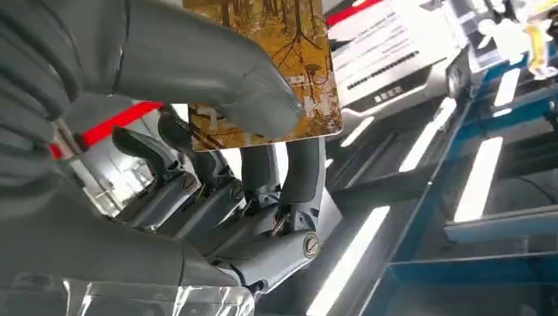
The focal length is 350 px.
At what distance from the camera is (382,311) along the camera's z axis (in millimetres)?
2279

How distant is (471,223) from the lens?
2.39m

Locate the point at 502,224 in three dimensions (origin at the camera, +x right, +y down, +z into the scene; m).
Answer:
(1.504, 0.448, 2.232)

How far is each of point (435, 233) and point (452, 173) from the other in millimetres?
911

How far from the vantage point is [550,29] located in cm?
164.7

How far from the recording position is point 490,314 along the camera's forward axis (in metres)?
1.94

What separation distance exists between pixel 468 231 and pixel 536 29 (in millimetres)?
1385

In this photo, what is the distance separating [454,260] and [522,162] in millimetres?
1446

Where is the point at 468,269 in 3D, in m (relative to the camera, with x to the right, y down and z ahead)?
(1.232, 0.726, 2.162)

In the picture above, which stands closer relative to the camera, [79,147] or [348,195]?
[79,147]

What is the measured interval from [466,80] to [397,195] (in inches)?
96.36

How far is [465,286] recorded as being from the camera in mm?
2206

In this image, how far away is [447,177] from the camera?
331.7 cm

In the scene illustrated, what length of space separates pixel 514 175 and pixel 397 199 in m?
1.11

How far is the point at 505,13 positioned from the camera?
1.72 metres

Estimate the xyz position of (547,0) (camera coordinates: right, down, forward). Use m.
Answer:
(1.221, -0.718, 1.530)

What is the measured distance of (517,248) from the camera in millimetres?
2211

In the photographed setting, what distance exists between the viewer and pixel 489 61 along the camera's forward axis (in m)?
5.10

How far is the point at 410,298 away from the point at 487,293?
1.585 ft
